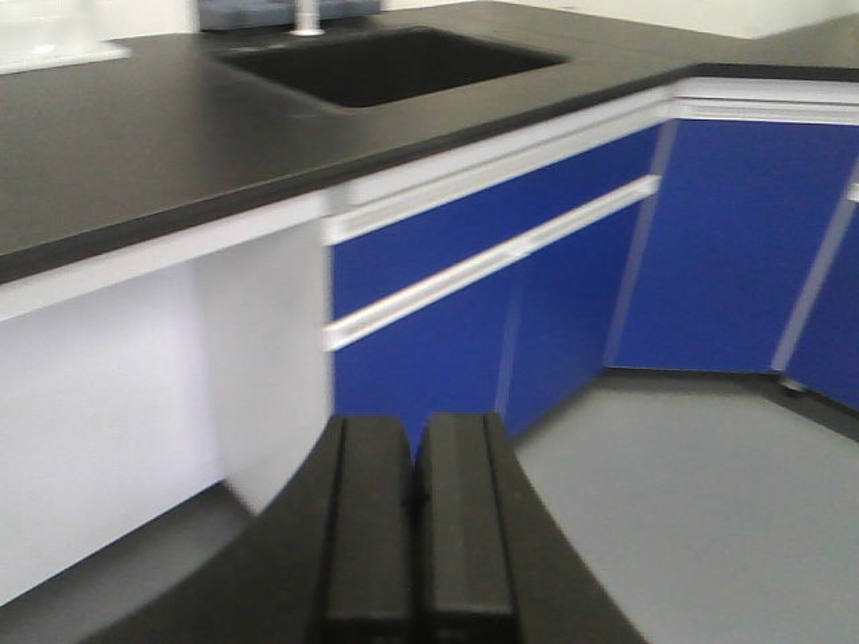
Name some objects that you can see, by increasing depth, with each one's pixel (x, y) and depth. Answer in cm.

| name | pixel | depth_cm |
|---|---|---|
| blue cabinet | [365, 269] | 78.9 |
| blue cabinet | [446, 356] | 98.7 |
| blue cabinet | [565, 302] | 120.3 |
| blue cabinet | [742, 215] | 128.4 |
| black sink | [376, 69] | 130.3 |
| blue cabinet | [826, 357] | 141.2 |

